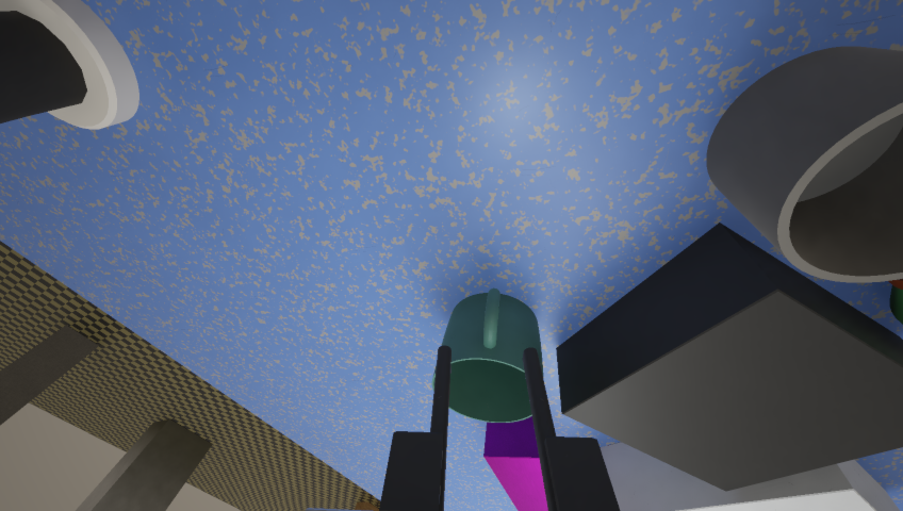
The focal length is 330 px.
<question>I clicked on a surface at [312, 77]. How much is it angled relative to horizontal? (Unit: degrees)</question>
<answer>Roughly 0 deg</answer>
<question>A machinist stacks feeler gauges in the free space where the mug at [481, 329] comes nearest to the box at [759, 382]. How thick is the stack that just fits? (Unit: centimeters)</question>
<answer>Roughly 2.1 centimeters</answer>
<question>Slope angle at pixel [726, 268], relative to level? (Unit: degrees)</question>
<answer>Roughly 90 deg</answer>
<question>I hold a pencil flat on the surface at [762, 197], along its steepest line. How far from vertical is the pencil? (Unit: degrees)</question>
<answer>Roughly 0 deg</answer>
